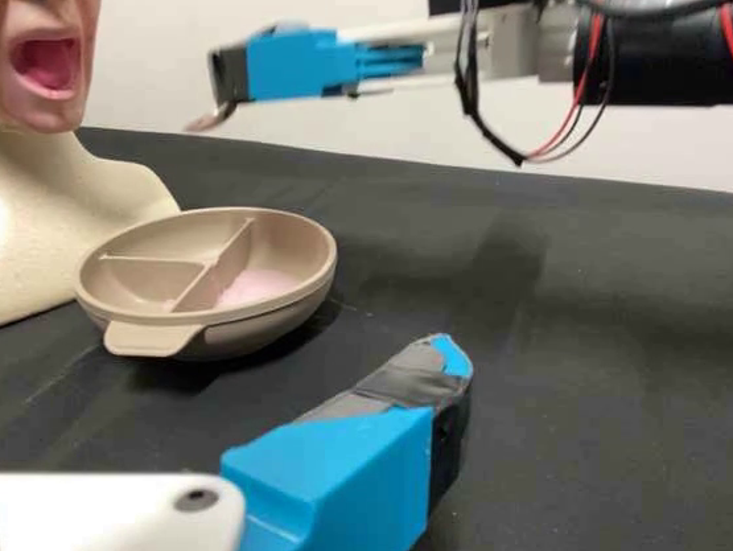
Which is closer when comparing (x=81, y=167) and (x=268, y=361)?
(x=268, y=361)

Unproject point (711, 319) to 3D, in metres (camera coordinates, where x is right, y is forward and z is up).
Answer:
(0.227, 0.383, -0.029)

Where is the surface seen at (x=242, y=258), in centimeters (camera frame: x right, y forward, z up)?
(-9.8, 45.7, 1.4)

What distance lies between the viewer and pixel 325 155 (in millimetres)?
706

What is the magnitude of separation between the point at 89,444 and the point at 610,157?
0.56 m

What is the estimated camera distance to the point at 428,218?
1.754ft

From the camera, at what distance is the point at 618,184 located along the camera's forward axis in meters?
0.59

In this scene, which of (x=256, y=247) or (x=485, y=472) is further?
(x=256, y=247)

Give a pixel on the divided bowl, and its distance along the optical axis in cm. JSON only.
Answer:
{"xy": [262, 320], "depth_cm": 34.7}

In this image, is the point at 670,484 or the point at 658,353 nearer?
the point at 670,484

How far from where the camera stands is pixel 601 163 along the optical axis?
630mm

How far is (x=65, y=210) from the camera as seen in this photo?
0.44 metres

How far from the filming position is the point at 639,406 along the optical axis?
0.32 meters

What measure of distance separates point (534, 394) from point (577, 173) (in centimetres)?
39.3

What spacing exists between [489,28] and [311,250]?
0.21 meters

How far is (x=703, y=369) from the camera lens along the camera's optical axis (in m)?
0.34

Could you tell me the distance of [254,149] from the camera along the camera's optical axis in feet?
2.40

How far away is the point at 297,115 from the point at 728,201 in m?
0.49
